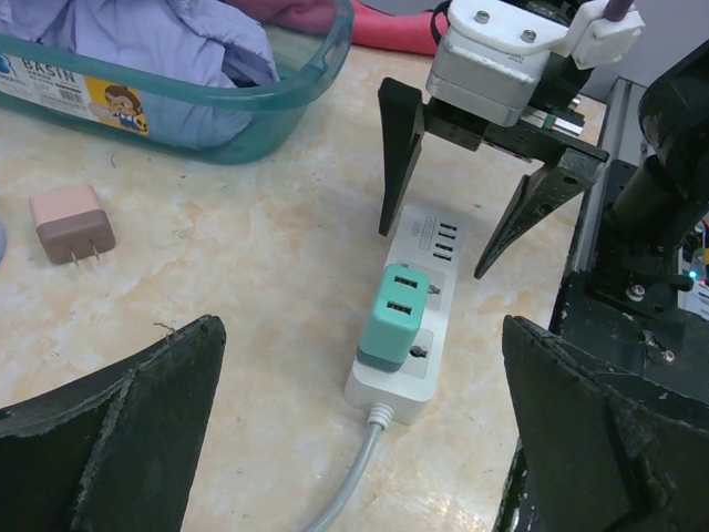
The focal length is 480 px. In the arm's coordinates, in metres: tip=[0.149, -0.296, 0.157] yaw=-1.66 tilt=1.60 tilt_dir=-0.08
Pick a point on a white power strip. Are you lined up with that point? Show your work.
White power strip: at (430, 229)
Where the gripper would land if lowered vertically: (324, 482)
Offset right in the image: about 0.065 m
Offset up in the image: about 0.166 m
Image right, in the arm's axes = (cos(yaw), sin(yaw)) = (cos(-1.66), sin(-1.66)) = (-0.089, -0.996)
Image up, in the arm's axes = (-sin(yaw), cos(yaw)) = (0.996, -0.089)
Move = offset right * image right + offset up * image up = 0.065 * (-0.089, -0.996) + 0.166 * (0.996, -0.089) = (0.160, -0.080) m
New position = tip + move = (0.149, -0.296) + (0.160, -0.080) = (0.309, -0.376) m
Distance to move = sqrt(0.160^2 + (-0.080)^2) = 0.179 m
Lined up (within 0.02 m)? 0.179 >= 0.02, so no
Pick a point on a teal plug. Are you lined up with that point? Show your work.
Teal plug: at (393, 324)
Where the gripper would land if lowered vertically: (324, 482)
Offset right in the image: about 0.026 m
Offset up in the image: about 0.051 m
Image right, in the arm's axes = (cos(yaw), sin(yaw)) = (cos(-1.66), sin(-1.66)) = (-0.089, -0.996)
Image up, in the arm's axes = (-sin(yaw), cos(yaw)) = (0.996, -0.089)
Move = offset right * image right + offset up * image up = 0.026 * (-0.089, -0.996) + 0.051 * (0.996, -0.089) = (0.048, -0.030) m
New position = tip + move = (0.149, -0.296) + (0.048, -0.030) = (0.197, -0.326) m
Distance to move = sqrt(0.048^2 + (-0.030)^2) = 0.057 m
Lined up (within 0.02 m)? 0.057 >= 0.02, so no
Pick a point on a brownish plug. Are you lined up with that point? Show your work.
Brownish plug: at (71, 221)
Where the gripper would land if lowered vertically: (324, 482)
Offset right in the image: about -0.173 m
Offset up in the image: about 0.139 m
Image right, in the arm's axes = (cos(yaw), sin(yaw)) = (cos(-1.66), sin(-1.66)) = (-0.089, -0.996)
Image up, in the arm's axes = (-sin(yaw), cos(yaw)) = (0.996, -0.089)
Move = offset right * image right + offset up * image up = -0.173 * (-0.089, -0.996) + 0.139 * (0.996, -0.089) = (0.154, 0.160) m
New position = tip + move = (0.149, -0.296) + (0.154, 0.160) = (0.303, -0.136) m
Distance to move = sqrt(0.154^2 + 0.160^2) = 0.222 m
Lined up (within 0.02 m)? 0.222 >= 0.02, so no
